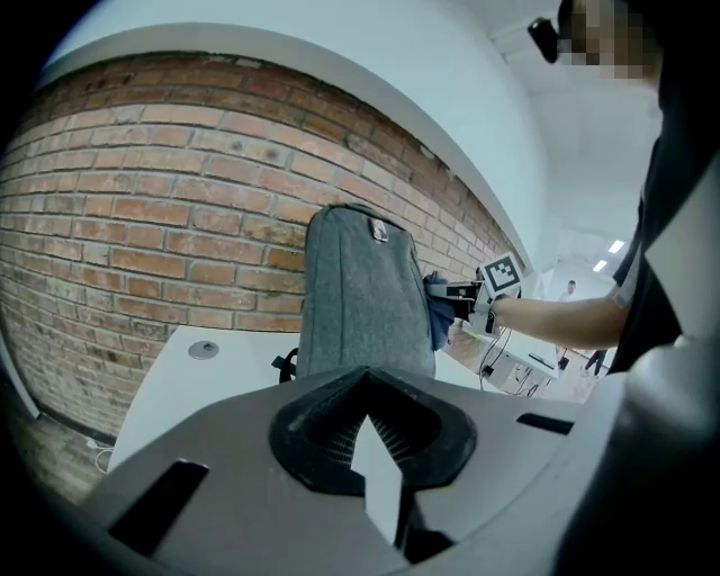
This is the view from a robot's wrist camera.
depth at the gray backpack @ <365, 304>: 10.1 in.
